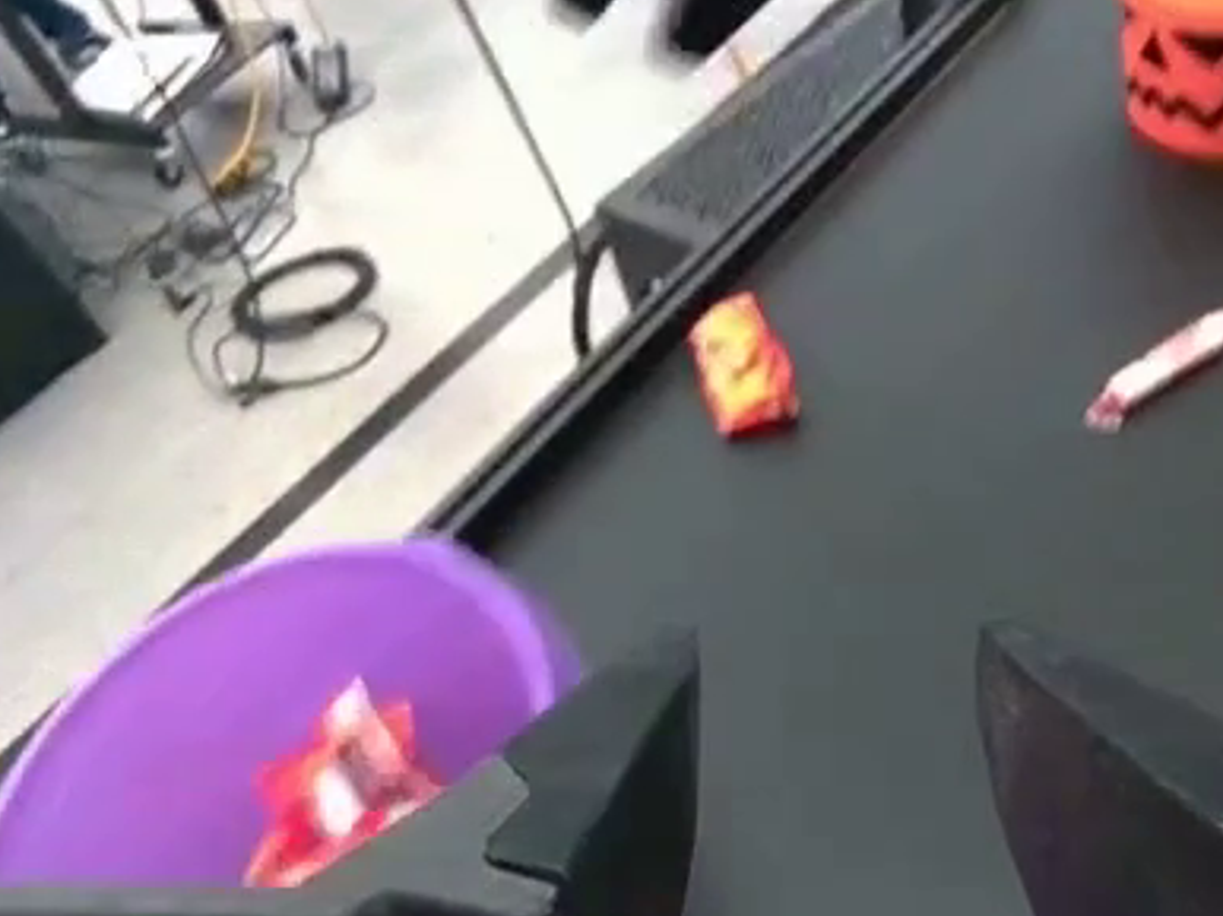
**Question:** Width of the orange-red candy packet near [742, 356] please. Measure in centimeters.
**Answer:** 3.9 cm

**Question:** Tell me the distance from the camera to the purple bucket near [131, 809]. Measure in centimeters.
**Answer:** 27.9 cm

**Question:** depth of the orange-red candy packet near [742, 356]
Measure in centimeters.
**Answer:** 45.4 cm

